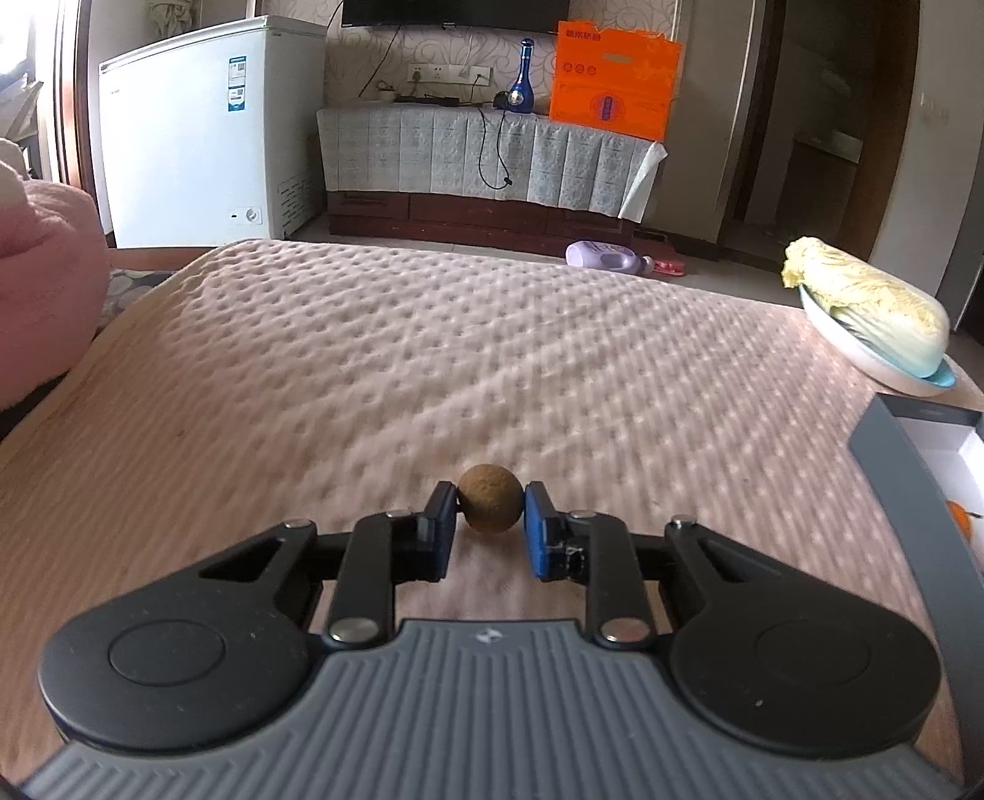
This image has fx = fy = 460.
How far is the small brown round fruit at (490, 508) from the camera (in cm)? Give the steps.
Real size ≈ 2.3 cm
Endpoints: (490, 464), (490, 533)
Apparent size = 533 - 464 = 69 px
Depth = focal length * real size / apparent size = 460 * 2.3 / 69 = 15.3 cm
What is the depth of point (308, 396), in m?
0.221
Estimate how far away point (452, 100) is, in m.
1.596
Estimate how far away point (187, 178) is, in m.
1.256
